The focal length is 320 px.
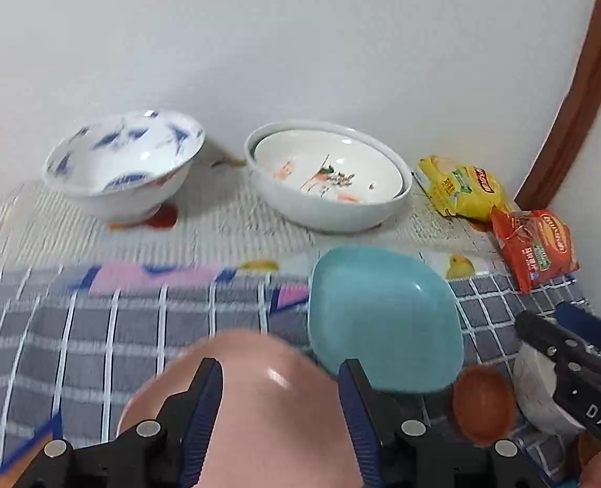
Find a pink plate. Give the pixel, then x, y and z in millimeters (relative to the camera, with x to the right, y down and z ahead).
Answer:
(265,451), at (-22, 137, 182)

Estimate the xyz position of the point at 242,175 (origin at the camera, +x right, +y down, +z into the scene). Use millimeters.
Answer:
(-76, -93, 425)

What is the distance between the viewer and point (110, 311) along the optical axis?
229 millimetres

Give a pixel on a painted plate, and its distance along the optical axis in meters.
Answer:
(328, 175), 0.432 meters

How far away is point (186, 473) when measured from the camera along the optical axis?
0.200 feet

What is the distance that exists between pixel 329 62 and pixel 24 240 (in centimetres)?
44.3

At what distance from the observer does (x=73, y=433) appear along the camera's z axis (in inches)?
6.29

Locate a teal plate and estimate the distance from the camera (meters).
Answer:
[383, 319], 0.287 meters

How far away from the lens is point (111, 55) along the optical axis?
304 millimetres

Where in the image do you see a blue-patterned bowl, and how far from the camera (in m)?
(125,162), 0.362 m

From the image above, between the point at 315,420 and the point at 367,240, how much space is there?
0.222 m

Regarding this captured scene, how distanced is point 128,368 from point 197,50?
0.362 meters

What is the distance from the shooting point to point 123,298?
24.0 cm

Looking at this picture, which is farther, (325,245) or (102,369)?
(325,245)

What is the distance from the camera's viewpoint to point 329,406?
0.197 metres

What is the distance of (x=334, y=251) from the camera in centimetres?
30.2

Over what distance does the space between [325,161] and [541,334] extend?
1.167 feet

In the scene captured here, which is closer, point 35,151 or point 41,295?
point 41,295

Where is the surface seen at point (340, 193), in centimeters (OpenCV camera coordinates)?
(5.1, -6.4, 40.4)

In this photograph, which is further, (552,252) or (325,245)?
(552,252)

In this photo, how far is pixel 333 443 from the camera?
18.6 cm
